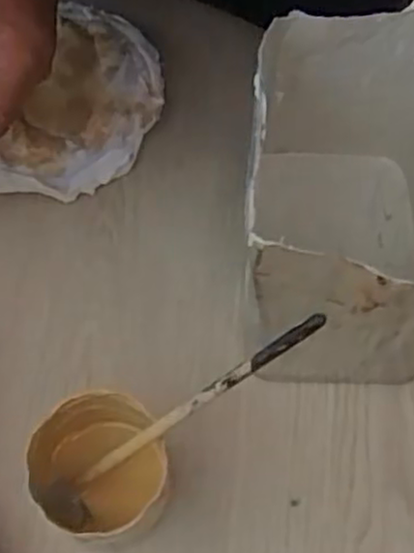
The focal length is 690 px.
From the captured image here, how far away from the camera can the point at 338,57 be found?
0.39 meters

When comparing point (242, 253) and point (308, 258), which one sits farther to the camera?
point (242, 253)

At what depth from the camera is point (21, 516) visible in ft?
1.21

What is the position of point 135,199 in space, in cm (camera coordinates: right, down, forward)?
(-4.7, -5.1, 46.1)

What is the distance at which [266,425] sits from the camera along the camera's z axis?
0.39 metres

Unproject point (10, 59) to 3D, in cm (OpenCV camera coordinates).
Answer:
(-9.6, -10.6, 34.2)

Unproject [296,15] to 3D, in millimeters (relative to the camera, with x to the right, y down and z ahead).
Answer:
(46, -135, 356)

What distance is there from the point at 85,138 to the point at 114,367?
158 millimetres

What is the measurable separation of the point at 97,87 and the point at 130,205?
0.292 feet

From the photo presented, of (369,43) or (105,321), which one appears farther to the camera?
(105,321)

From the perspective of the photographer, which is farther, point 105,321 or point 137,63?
point 137,63

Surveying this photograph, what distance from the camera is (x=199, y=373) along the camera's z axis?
407 mm

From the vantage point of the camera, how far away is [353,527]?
0.37 meters

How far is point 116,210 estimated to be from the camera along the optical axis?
0.46 metres

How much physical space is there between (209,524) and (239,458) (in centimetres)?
3.8

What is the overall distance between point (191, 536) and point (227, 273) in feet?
0.51

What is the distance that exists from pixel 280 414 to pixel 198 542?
8.2 cm

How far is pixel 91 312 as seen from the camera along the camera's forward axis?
1.386ft

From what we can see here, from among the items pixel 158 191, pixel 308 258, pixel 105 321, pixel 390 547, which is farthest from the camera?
pixel 158 191

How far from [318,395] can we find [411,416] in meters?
0.05

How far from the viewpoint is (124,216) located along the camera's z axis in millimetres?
455

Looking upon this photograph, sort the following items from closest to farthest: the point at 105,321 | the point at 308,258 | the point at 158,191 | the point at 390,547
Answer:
1. the point at 308,258
2. the point at 390,547
3. the point at 105,321
4. the point at 158,191

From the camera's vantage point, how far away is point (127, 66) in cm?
48.5
